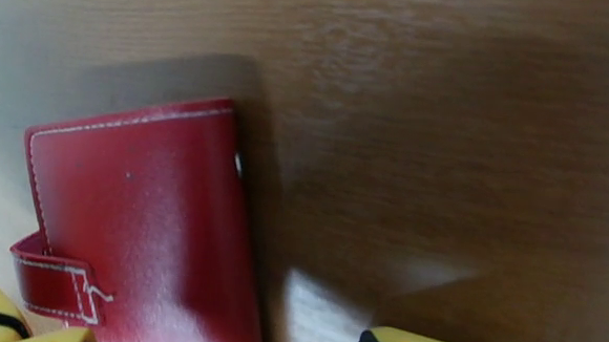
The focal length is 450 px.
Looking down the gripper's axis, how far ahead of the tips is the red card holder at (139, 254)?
0.023 m
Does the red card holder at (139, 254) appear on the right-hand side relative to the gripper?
no
